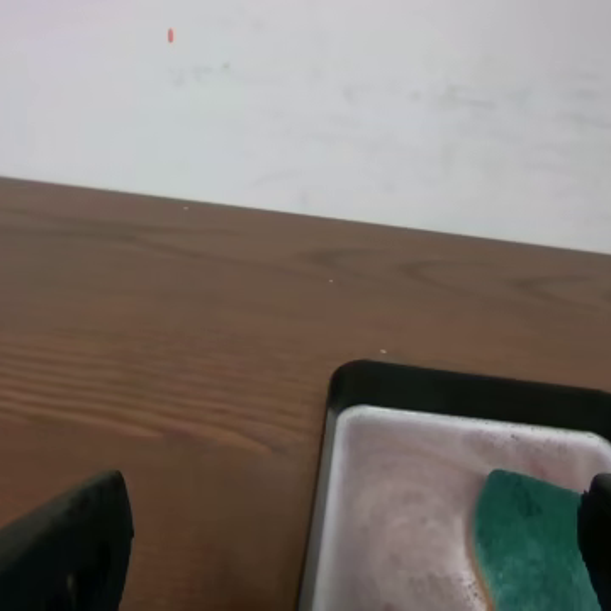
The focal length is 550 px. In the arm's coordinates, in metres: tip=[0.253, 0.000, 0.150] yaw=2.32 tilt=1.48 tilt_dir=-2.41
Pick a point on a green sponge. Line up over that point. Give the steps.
Green sponge: at (532, 569)
Going straight down, the gripper lands: below the picture
Error right in the picture ≈ 0.093 m
Error up in the picture ≈ 0.078 m
Picture right, in the arm's axes = (cos(yaw), sin(yaw)) = (cos(2.32), sin(2.32)) = (-0.681, 0.732)
Picture up, in the arm's axes = (-sin(yaw), cos(yaw)) = (-0.732, -0.681)
Move = error right × picture right + error up × picture up = 0.093 × (-0.681, 0.732) + 0.078 × (-0.732, -0.681) = (-0.120, 0.015) m
New position = tip + move = (0.253, 0.000) + (-0.120, 0.015) = (0.133, 0.015) m
Length of the move = √((-0.120)² + 0.015²) = 0.121 m
Lined up to begin with (within 0.02 m)? 0.121 ≥ 0.02, so no
